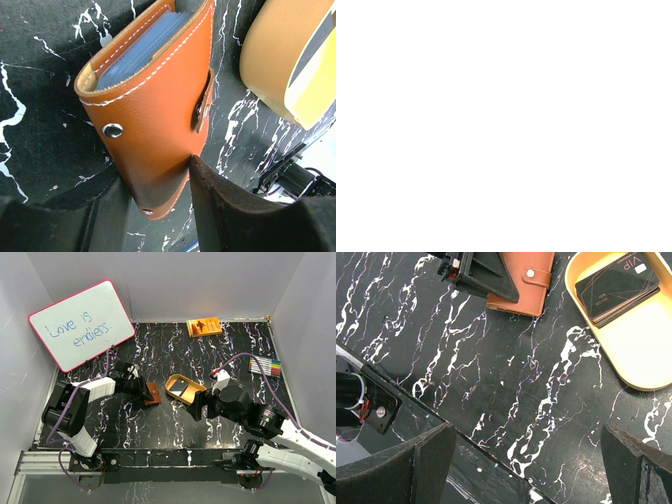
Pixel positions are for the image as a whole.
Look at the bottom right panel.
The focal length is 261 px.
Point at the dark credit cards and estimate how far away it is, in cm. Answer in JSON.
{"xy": [618, 285], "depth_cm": 30.8}
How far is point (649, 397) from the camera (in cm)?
30.8
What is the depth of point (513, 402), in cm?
36.9
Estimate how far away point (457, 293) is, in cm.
42.3
